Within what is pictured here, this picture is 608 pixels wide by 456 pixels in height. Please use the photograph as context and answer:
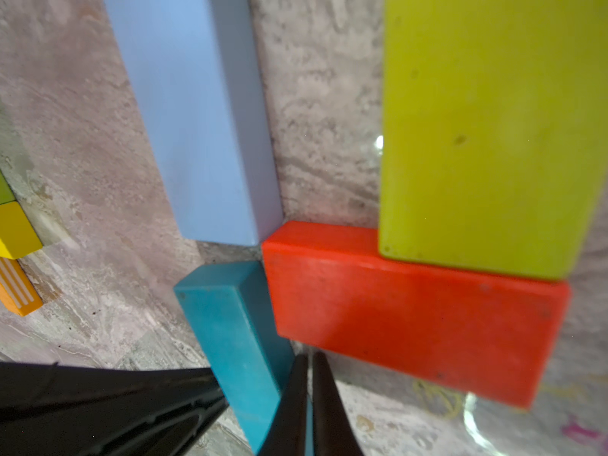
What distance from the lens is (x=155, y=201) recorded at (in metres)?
0.100

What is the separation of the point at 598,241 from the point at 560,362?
0.030 m

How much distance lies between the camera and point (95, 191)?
0.115 metres

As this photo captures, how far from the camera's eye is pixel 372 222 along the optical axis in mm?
66

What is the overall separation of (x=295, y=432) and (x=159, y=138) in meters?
0.077

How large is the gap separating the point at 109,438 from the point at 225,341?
38mm

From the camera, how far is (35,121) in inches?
4.45

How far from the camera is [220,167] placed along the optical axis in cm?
6.0

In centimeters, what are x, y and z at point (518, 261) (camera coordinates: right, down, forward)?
(3.5, 0.5, 4.2)

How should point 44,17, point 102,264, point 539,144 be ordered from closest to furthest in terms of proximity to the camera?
point 539,144, point 44,17, point 102,264

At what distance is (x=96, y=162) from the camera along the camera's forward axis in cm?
10.6

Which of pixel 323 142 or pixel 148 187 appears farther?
pixel 148 187

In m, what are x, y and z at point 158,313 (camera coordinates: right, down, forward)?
(-0.076, 0.042, 0.136)

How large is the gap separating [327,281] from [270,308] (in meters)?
0.036

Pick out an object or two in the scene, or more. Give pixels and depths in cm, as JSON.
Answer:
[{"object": "lime green block", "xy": [494, 135], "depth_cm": 3.6}, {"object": "light blue block", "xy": [199, 119], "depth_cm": 5.7}, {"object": "orange block", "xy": [6, 279], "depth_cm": 19.5}, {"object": "red block", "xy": [407, 315], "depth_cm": 5.5}]

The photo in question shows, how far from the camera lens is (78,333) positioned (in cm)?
20.9

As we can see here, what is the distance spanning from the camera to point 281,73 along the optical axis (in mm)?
60

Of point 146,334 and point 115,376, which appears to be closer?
point 115,376
